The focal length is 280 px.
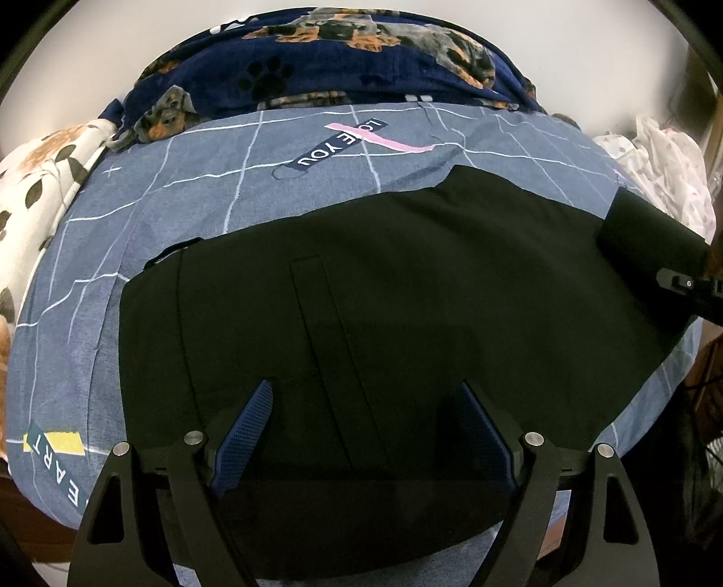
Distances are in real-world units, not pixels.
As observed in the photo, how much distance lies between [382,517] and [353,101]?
44.9 centimetres

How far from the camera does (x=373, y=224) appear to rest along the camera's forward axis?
165 mm

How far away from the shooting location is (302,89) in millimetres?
293

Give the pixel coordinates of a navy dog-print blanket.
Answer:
(326, 59)

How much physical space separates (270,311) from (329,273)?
37 mm

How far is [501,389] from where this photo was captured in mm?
125

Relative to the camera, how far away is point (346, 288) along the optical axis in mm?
143

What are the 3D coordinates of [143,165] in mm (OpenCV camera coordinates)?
(-286, -182, 242)

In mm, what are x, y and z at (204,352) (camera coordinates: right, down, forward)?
(-76, 23, 117)

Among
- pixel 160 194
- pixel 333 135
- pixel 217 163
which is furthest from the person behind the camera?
pixel 333 135

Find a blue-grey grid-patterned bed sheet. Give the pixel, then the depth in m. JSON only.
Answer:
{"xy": [136, 217], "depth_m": 0.192}

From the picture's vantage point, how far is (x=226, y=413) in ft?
0.28

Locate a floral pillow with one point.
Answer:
(41, 190)

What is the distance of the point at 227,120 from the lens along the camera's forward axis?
0.941 feet

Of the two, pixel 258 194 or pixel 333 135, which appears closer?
pixel 258 194

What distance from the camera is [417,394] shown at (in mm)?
122

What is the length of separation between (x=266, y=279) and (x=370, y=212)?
78 millimetres

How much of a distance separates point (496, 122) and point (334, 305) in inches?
16.92

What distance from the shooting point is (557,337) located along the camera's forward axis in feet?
0.46

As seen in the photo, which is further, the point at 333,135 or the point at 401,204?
the point at 333,135
